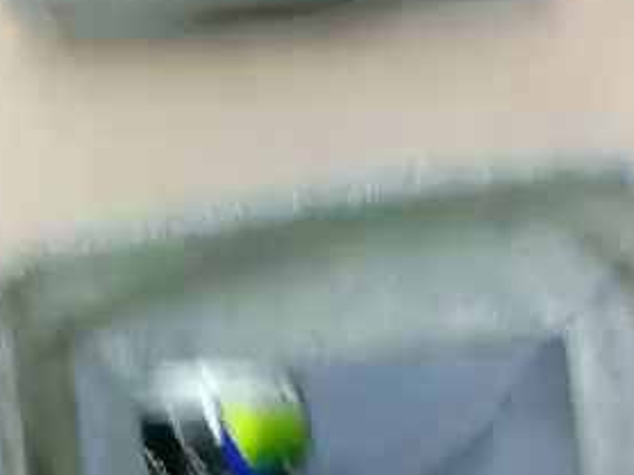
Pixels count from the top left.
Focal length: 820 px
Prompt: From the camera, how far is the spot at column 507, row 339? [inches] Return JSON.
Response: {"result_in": 11.5}

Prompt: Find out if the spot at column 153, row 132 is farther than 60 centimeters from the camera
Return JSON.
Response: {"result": false}

